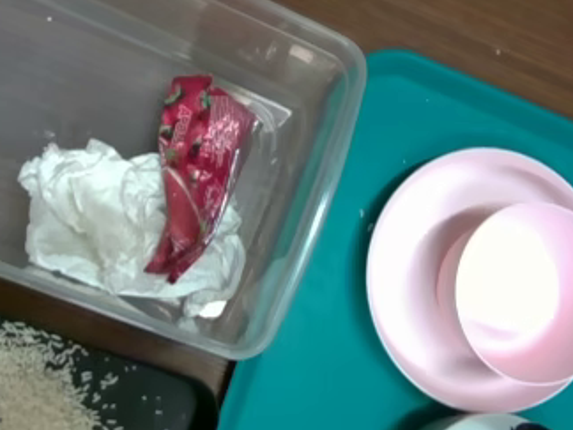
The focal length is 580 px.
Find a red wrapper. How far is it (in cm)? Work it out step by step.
Position in the image: (206, 119)
Edge pixels: (153, 272), (218, 88)
Apparent size = √((218 - 153)² + (272 - 88)²) = 195 px
Real size ≈ 12.2 cm
Distance = focal length × real size / apparent size = 580 × 12.2 / 195 = 36.3 cm
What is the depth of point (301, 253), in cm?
32.2
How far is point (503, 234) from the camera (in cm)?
41.3
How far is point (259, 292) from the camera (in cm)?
38.0
